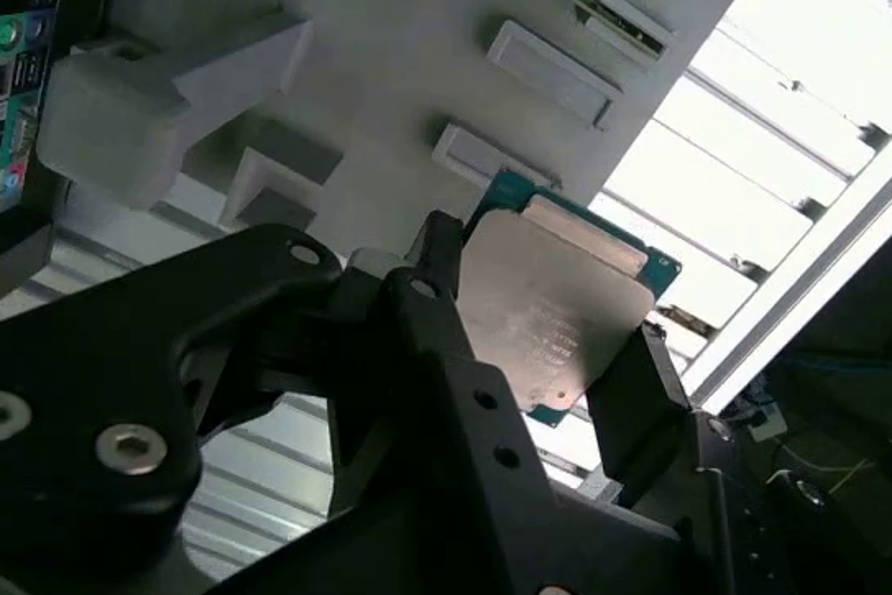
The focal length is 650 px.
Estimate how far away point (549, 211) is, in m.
0.131
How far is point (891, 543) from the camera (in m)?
1.574
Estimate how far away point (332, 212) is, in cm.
30.9
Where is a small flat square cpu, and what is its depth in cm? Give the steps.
Pixel: (551, 329)
Edge pixels: (465, 233), (618, 350)
Size in the image = √((618 − 465)² + (350 − 233)²) = 193 px
Actual size ≈ 4.3 cm
Distance = focal length × actual size ÷ size in the image = 650 × 4.3 ÷ 193 = 14.5 cm
